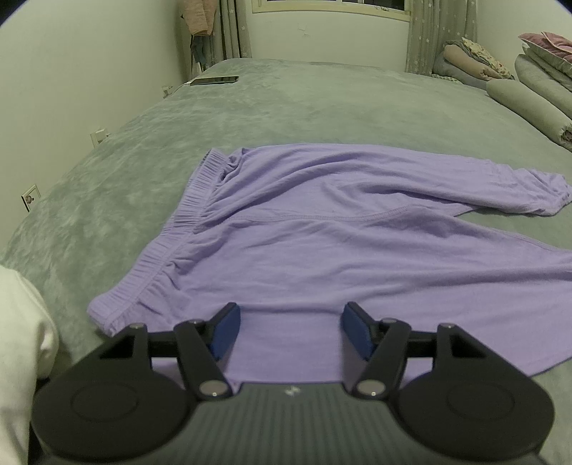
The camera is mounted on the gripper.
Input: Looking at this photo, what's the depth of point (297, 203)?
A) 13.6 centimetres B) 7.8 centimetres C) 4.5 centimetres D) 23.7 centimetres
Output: D
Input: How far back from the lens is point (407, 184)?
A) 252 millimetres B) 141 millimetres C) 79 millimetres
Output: A
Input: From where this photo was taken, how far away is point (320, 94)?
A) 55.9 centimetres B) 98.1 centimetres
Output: A
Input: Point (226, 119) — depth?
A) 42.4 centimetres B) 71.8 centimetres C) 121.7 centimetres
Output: A
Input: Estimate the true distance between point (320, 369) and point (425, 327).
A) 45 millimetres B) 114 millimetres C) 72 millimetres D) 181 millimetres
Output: C
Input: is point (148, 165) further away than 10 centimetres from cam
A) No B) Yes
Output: B
